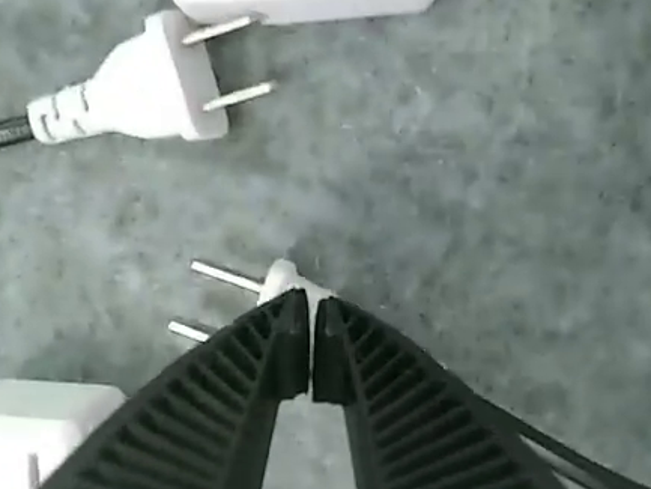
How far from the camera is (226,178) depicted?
14.7 cm

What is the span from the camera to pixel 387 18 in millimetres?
138

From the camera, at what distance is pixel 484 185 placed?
13.8 centimetres

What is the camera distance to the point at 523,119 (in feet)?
0.446

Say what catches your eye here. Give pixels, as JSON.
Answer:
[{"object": "held plug", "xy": [274, 286]}]

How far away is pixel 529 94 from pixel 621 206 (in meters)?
0.029

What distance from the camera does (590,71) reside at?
0.436 ft

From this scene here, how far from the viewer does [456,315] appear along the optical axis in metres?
0.142

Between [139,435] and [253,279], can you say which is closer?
[139,435]

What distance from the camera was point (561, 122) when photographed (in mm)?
135

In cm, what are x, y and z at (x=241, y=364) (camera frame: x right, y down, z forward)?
(-1.4, 1.9, 11.3)

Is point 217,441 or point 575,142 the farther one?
point 575,142

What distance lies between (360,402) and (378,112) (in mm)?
63

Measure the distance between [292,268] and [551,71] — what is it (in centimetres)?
6.6

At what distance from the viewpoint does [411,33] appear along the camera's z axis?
138 millimetres

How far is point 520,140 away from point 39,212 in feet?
0.346

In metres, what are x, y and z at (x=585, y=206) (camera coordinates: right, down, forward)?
(0.052, -0.008, 0.136)
